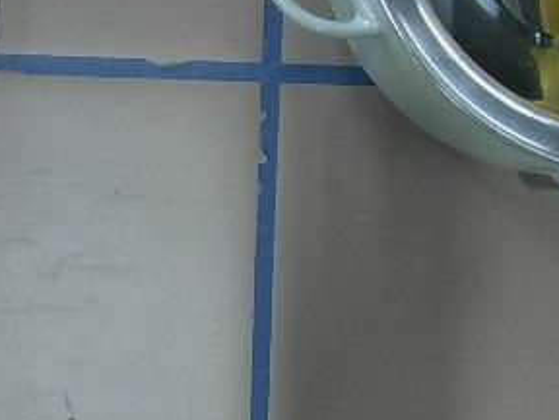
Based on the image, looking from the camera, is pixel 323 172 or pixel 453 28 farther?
pixel 323 172

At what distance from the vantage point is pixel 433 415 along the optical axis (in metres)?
0.49

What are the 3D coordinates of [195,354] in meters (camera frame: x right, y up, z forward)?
(-0.045, -0.078, 0.486)

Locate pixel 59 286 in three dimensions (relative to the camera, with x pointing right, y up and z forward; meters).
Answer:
(-0.116, -0.041, 0.479)

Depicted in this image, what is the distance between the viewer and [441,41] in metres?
0.33

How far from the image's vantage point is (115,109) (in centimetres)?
46.6

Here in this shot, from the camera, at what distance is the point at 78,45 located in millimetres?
461

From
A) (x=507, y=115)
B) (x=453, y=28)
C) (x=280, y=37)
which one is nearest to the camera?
(x=507, y=115)

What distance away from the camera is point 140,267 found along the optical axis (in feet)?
1.57

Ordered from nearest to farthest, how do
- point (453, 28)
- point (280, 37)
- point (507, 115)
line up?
1. point (507, 115)
2. point (453, 28)
3. point (280, 37)

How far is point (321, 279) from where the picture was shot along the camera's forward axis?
0.48 meters

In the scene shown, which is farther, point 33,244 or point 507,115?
point 33,244

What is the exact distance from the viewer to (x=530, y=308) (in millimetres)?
486

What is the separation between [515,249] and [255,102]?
15.8 cm

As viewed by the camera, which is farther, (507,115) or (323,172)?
(323,172)

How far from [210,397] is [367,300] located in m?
0.10

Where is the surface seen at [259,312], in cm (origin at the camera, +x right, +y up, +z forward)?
(-1.1, -5.4, 48.3)

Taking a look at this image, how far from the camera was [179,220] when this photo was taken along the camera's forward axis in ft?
1.56

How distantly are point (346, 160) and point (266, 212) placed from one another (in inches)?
1.95

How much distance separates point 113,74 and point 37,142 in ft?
0.17

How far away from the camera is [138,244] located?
476 mm

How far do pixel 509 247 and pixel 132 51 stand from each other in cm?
22.0

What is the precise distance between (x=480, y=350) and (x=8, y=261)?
10.06 inches
